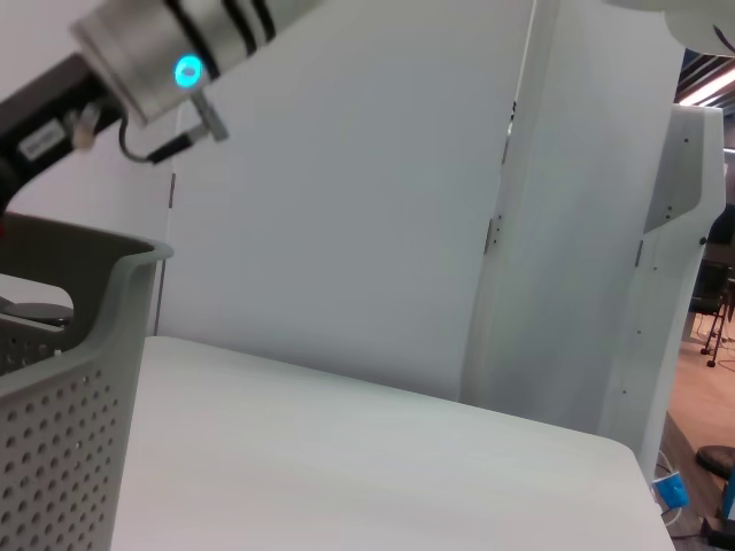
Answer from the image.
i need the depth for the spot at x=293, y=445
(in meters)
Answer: 0.611 meters.
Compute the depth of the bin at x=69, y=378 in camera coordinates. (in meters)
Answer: 0.287 meters.
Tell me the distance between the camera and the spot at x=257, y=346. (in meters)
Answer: 0.880 meters.
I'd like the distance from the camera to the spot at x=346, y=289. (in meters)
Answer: 0.852 meters.
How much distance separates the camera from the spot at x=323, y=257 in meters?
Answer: 0.850 meters.
